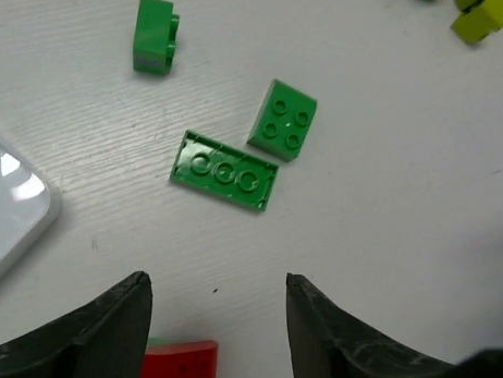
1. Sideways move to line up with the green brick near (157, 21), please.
4 cm left.
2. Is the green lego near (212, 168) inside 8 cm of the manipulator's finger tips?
Nope.
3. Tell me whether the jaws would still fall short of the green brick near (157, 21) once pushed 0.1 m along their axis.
Yep.
